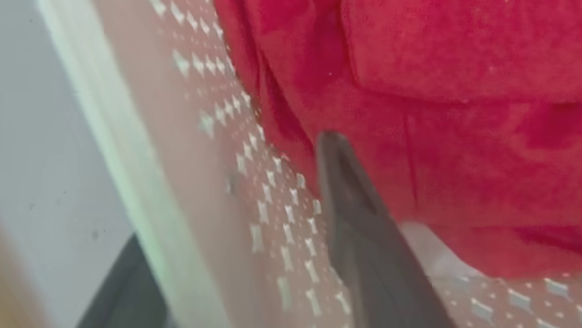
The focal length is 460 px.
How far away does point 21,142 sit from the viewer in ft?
0.797

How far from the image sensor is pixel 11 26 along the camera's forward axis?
0.229 m

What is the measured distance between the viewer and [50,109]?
0.238m

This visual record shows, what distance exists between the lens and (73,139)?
24.0 centimetres

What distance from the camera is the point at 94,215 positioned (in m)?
0.246

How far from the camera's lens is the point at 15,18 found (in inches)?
8.98
